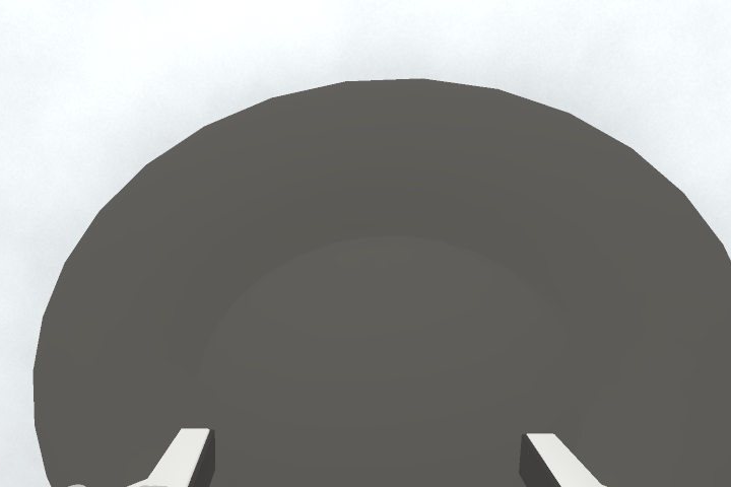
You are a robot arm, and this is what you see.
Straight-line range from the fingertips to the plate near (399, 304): 8.1 cm.
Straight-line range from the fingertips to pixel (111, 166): 13.3 cm.
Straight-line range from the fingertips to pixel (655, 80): 15.0 cm.
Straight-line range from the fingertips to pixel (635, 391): 12.8 cm.
